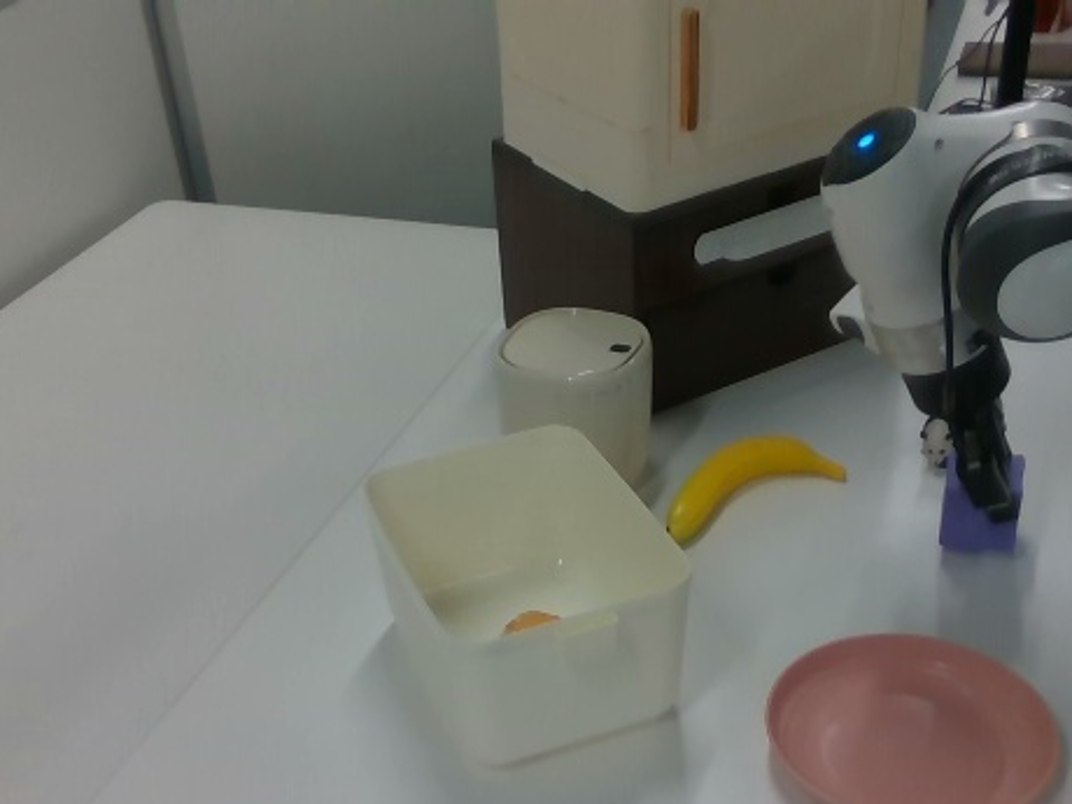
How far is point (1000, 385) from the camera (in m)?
1.05
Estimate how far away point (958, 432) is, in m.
1.07
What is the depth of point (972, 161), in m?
0.93
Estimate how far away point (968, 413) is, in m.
1.06
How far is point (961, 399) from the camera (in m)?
1.05
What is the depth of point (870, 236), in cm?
94.9
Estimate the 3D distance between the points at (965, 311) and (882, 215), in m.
0.11
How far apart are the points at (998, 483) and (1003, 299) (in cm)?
22.9
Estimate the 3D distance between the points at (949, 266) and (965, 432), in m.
0.15
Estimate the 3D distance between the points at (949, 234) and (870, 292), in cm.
6.8
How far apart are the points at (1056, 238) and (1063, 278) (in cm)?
2.4
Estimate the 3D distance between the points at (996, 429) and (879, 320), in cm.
14.9
